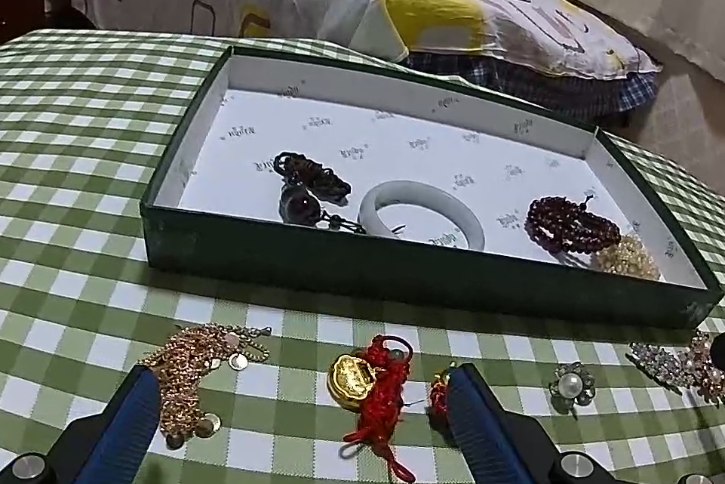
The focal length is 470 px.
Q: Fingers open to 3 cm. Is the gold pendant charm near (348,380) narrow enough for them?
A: yes
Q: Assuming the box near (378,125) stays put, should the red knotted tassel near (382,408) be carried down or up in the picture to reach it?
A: up
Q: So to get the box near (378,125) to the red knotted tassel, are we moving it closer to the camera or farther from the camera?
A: closer
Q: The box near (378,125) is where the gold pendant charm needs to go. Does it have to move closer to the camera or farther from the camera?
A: farther
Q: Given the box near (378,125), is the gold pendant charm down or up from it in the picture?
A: down
